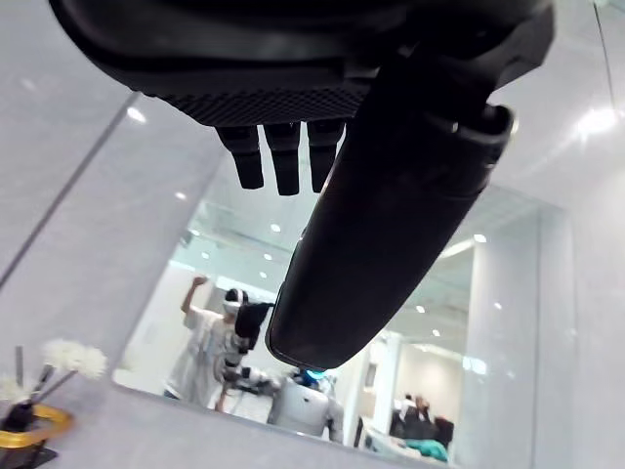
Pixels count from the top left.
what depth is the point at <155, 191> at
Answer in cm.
about 60.5 cm
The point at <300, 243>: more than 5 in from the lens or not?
nope
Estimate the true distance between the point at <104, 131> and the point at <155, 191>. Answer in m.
about 0.167 m
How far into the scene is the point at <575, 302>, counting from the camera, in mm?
about 674 mm
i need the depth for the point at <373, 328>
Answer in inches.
about 2.9 in
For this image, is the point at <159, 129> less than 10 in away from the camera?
nope
